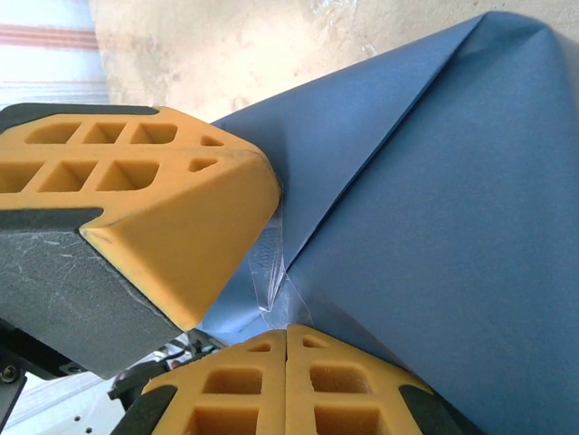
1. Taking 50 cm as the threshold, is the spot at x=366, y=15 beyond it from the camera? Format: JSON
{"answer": false}
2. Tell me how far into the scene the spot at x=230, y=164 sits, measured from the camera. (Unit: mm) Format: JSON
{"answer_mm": 75}
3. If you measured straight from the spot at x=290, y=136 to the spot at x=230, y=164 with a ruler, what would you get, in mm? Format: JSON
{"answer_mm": 17}
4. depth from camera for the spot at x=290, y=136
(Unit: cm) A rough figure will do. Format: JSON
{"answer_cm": 8}
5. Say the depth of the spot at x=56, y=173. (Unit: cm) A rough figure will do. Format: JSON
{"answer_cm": 7}
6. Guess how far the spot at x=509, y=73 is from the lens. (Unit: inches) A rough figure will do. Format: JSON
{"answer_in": 2}
